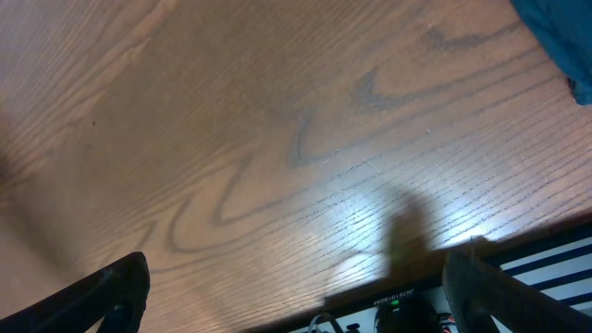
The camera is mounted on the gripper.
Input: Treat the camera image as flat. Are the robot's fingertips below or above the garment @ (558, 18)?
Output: In the camera image, the robot's fingertips are below the garment @ (558, 18).
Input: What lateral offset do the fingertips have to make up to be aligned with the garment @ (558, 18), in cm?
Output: Close to 19.1 cm to the right.
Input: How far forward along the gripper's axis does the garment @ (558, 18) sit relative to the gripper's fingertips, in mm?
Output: Estimated 170 mm.
